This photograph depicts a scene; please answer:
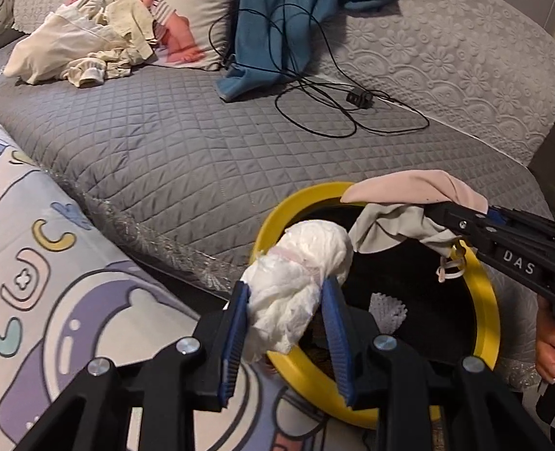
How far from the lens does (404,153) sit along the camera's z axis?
0.60m

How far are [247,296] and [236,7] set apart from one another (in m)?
0.87

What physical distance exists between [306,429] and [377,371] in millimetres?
138

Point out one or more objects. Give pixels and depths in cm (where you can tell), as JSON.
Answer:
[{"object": "yellow-rimmed bin", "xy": [485, 307], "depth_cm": 26.0}, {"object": "grey quilted bed", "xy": [167, 137], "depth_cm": 50.5}, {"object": "white frilled paper", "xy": [388, 310], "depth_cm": 38.9}, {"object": "cartoon-print cushion", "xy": [17, 254]}]

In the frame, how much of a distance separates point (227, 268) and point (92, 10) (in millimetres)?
887

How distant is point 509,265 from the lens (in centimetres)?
12.5

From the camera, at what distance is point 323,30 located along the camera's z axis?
707mm

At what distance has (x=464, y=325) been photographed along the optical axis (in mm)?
290

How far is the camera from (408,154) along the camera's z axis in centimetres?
59.8

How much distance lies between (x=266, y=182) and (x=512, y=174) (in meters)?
0.72

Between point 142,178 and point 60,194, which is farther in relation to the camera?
point 142,178

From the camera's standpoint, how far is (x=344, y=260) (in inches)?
5.28

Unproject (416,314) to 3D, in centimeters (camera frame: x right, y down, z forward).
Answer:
(19.6, 12.7, 37.6)

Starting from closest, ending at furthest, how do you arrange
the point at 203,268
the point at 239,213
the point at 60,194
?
the point at 60,194
the point at 239,213
the point at 203,268

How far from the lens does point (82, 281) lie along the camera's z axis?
0.20m

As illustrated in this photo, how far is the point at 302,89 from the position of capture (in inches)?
28.76

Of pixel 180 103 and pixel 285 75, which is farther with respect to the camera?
pixel 285 75

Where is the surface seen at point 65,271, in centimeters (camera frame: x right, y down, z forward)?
(-17.1, 3.9, 19.5)
